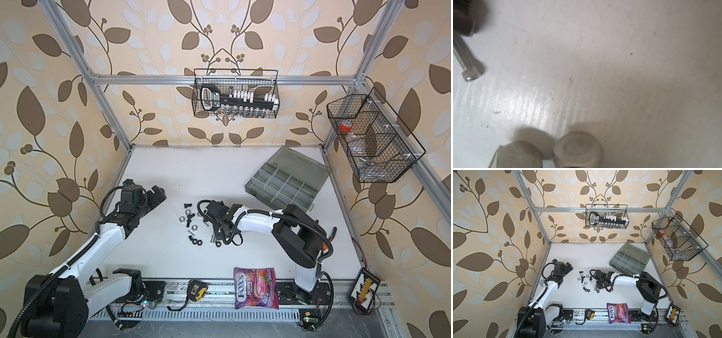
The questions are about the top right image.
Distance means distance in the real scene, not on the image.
[INFO] pixel <633, 157> to pixel <551, 22> straight line: 8.3 centimeters
[INFO] pixel <633, 157> z distance from camera: 9.4 centimeters
[INFO] direct distance pixel <467, 46>–pixel <598, 132>: 8.4 centimeters
[INFO] pixel <473, 122> distance from pixel <672, 92>: 11.3 centimeters
[INFO] depth to pixel <672, 92>: 8.5 centimeters
